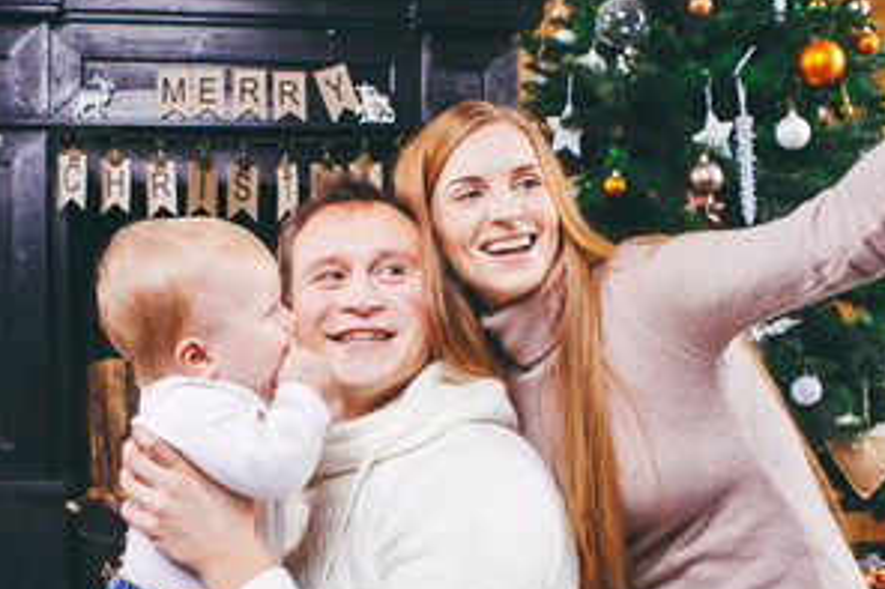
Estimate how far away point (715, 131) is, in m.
2.166
